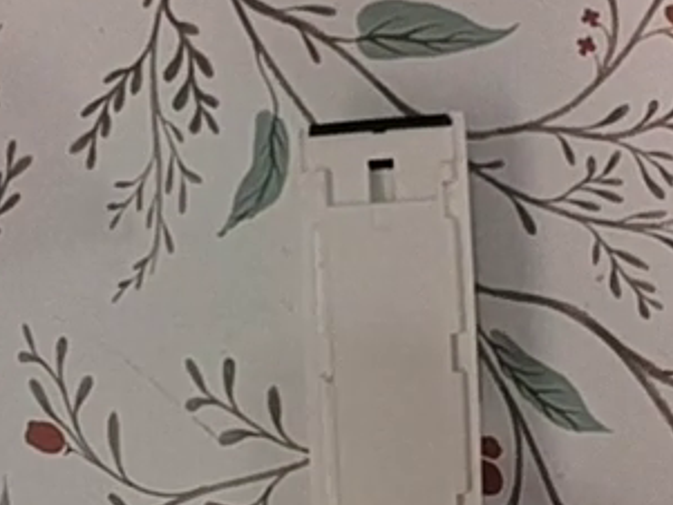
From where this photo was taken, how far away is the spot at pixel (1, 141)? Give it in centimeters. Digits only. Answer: 16.9
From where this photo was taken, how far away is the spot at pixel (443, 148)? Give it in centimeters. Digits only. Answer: 12.6
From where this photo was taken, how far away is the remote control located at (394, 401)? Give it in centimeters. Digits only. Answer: 12.2
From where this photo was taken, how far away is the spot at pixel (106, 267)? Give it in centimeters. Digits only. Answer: 16.0
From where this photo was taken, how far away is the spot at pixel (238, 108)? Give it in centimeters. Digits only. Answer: 15.8
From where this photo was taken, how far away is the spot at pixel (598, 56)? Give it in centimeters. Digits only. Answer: 14.6
